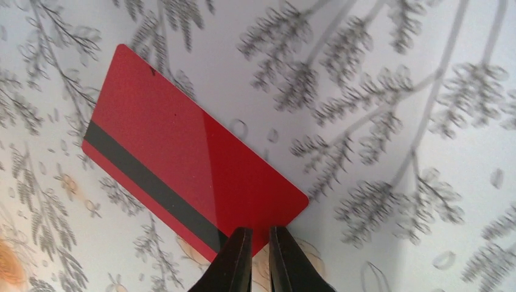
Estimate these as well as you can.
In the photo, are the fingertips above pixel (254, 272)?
Yes.
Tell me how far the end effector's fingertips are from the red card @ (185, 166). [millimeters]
The gap is 40 millimeters.
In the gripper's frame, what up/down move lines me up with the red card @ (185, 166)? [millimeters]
You'd move 23 millimeters up.
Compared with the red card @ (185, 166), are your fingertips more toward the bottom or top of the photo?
The fingertips are closer to the bottom edge than the red card @ (185, 166).
